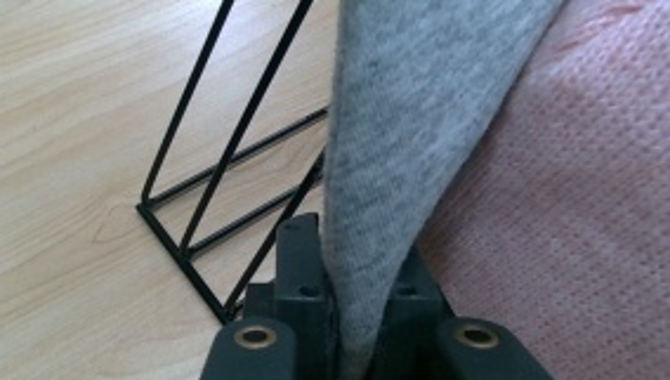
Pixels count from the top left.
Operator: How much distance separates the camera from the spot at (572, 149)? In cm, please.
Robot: 8.0
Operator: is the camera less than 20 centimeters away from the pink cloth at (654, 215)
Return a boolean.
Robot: true
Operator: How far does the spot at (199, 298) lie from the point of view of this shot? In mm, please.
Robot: 197
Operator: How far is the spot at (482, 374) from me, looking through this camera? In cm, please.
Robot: 6.2
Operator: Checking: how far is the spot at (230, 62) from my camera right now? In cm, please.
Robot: 28.2
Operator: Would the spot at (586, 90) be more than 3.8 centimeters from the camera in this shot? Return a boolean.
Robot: true
